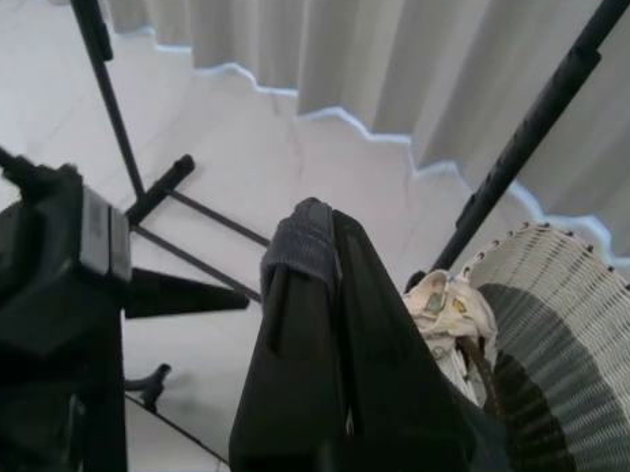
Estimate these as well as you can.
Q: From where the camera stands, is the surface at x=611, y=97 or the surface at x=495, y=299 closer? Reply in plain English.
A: Of the two, the surface at x=611, y=97 and the surface at x=495, y=299, the one nearest the camera is the surface at x=495, y=299.
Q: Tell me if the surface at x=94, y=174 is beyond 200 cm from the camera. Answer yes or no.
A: no
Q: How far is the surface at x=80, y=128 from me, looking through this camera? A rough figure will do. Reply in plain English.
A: In camera coordinates, the surface at x=80, y=128 has a depth of 130 cm.
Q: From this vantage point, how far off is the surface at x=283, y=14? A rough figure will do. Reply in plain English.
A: The surface at x=283, y=14 is at a depth of 127 cm.
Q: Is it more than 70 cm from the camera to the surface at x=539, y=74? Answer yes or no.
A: yes
